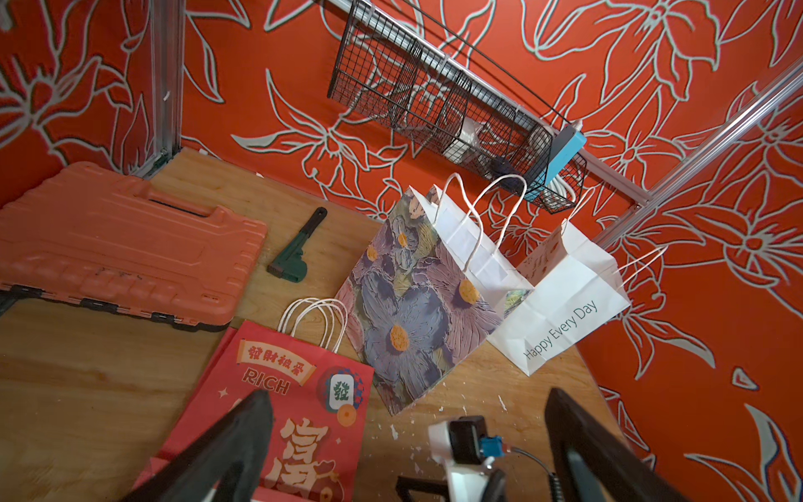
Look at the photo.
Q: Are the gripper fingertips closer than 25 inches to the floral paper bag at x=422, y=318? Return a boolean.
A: True
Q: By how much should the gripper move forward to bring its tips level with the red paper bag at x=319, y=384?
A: 8.4 inches
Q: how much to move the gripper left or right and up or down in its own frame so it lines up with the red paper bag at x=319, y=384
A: 5.0 inches to the left / 10.5 inches down
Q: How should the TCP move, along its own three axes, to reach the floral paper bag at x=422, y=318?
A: 0.8 inches to the right / 6.6 inches down / 9.1 inches forward
